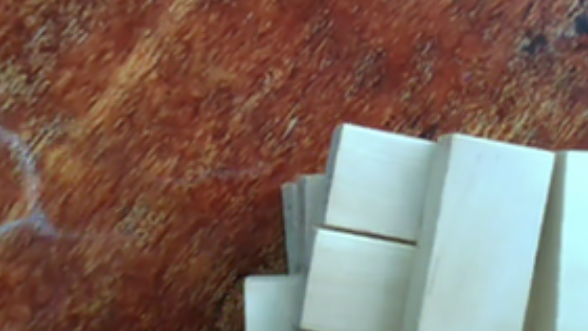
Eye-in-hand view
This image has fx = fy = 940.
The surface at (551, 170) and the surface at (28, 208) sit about 6.6 inches from each other.
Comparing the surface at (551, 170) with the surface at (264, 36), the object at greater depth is the surface at (264, 36).
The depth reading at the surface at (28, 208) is 11.9 inches.
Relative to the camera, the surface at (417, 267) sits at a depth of 8.9 inches.
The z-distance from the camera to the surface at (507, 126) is 12.8 inches.
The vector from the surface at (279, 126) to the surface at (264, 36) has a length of 1.2 inches.
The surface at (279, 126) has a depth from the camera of 12.4 inches.
